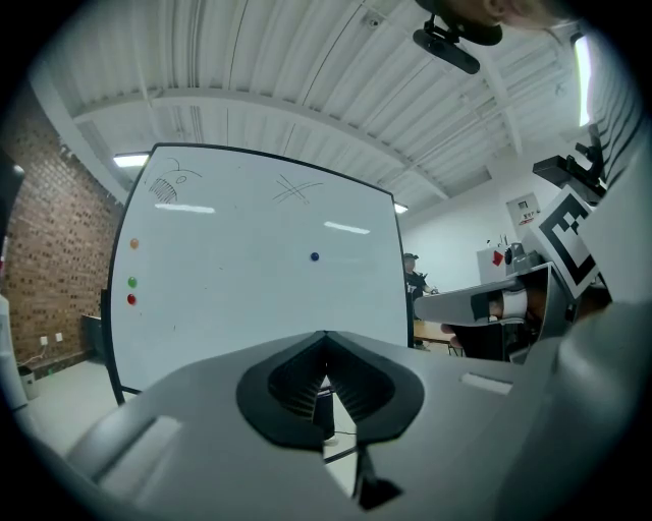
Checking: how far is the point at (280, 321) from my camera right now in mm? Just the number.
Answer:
440
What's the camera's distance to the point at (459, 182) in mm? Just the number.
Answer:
2329
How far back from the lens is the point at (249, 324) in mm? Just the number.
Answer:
399
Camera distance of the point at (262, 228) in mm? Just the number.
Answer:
477
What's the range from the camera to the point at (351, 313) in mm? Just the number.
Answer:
553
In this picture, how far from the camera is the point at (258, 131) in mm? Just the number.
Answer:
1460
